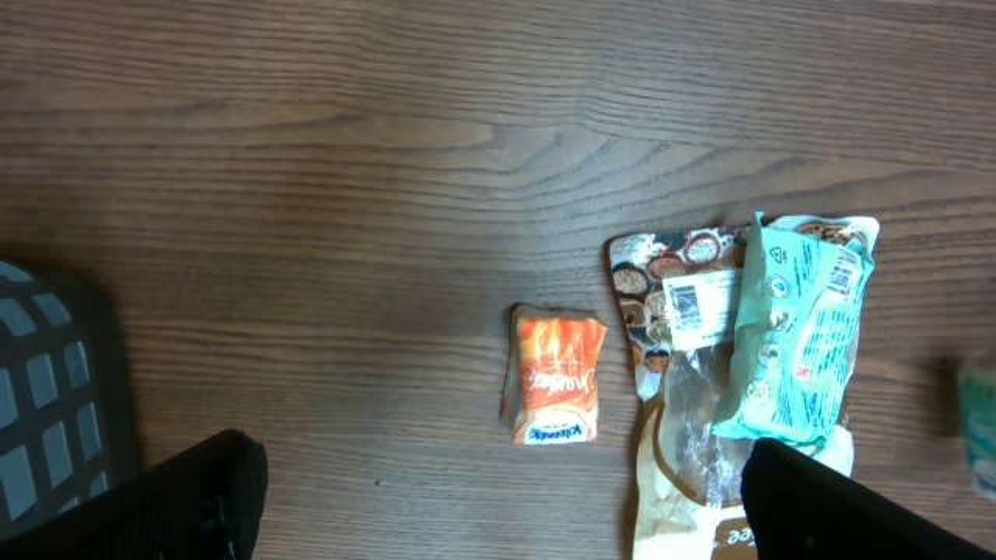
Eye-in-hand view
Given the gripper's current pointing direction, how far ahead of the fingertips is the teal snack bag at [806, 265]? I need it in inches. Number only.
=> 6.7
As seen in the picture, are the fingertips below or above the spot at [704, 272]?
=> below
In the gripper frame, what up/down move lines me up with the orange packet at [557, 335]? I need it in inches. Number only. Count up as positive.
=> -2.9
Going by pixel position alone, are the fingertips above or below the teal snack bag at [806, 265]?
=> below
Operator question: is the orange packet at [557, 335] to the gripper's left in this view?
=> no
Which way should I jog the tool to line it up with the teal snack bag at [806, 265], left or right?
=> right
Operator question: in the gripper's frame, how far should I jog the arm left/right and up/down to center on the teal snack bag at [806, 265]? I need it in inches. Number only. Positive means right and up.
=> [6.3, -1.4]
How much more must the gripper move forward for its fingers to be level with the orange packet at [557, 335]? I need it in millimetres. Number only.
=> 163
